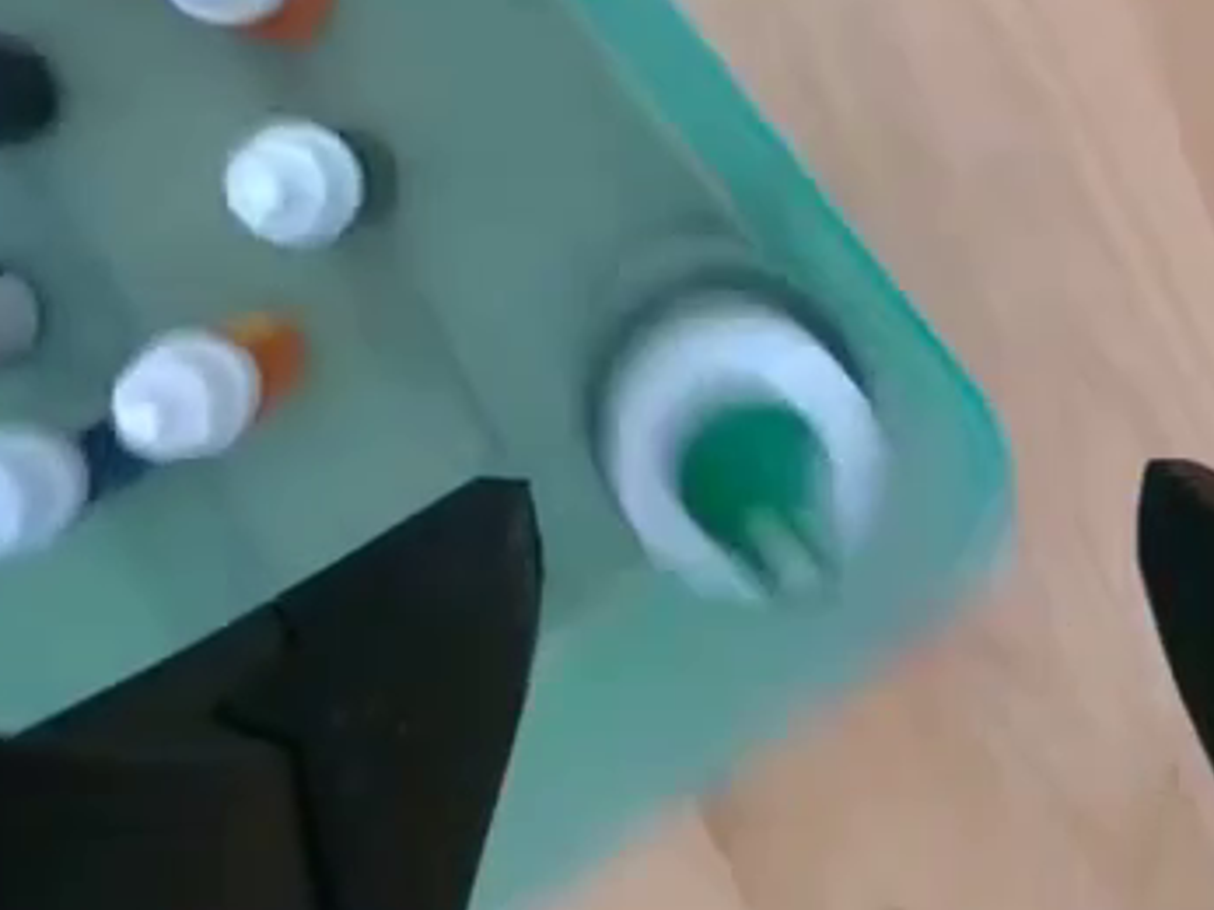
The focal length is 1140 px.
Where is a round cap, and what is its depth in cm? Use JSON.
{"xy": [292, 169], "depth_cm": 16.8}
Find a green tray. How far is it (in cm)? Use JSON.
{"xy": [516, 61], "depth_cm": 20.0}
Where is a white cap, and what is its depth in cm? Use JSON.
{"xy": [5, 491], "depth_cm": 16.8}
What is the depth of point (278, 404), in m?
0.20
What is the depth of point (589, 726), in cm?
22.0
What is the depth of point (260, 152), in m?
0.17
